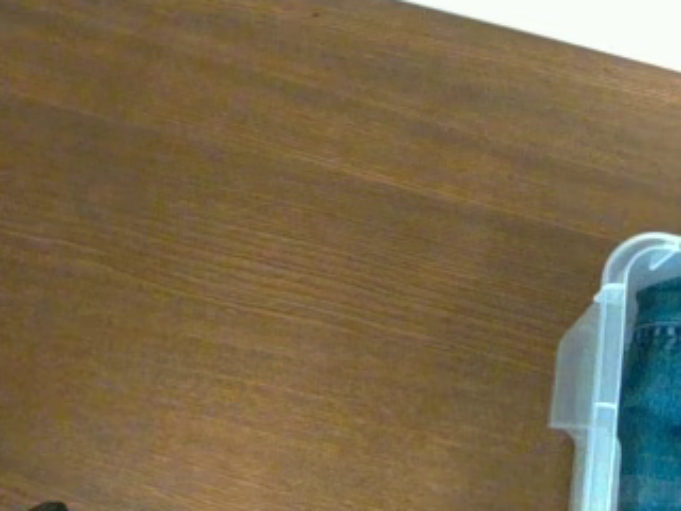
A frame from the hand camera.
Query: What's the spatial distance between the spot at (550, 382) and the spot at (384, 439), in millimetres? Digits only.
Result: 115
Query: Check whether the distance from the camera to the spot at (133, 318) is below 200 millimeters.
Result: No.
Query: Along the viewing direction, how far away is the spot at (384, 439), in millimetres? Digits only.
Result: 427
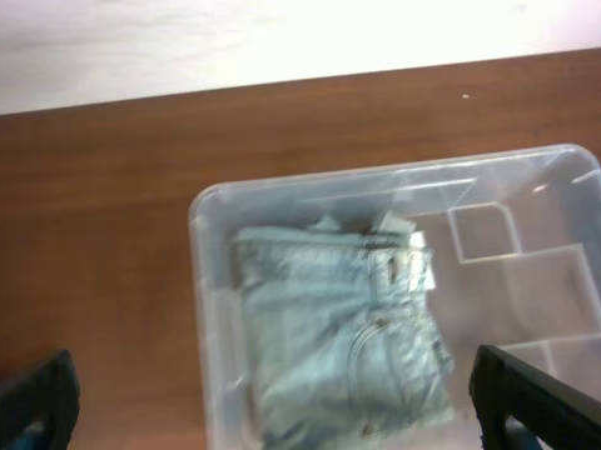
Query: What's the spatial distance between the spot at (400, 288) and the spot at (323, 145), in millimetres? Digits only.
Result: 217
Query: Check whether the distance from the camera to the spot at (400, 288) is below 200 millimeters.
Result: No.
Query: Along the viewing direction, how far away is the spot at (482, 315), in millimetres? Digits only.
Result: 497
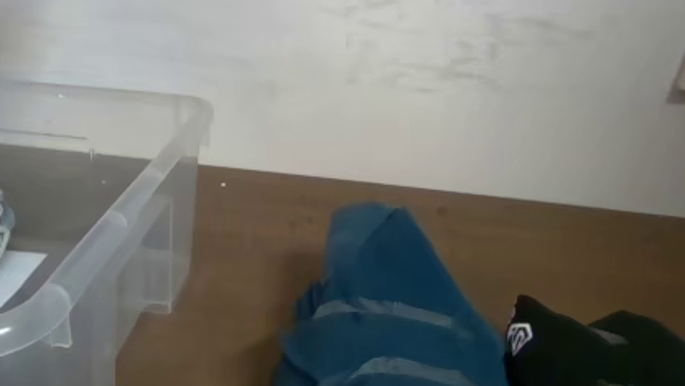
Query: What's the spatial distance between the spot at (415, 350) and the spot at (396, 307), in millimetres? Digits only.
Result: 40
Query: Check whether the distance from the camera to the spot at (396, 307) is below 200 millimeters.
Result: No.
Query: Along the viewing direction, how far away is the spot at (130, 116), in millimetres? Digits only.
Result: 395
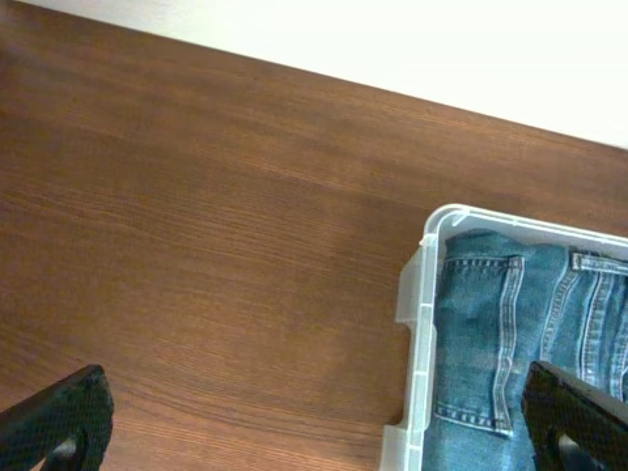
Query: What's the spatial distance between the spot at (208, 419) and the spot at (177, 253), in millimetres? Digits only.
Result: 172
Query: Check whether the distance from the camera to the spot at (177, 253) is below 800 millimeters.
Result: Yes.
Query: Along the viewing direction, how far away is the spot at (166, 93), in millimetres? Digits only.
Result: 512
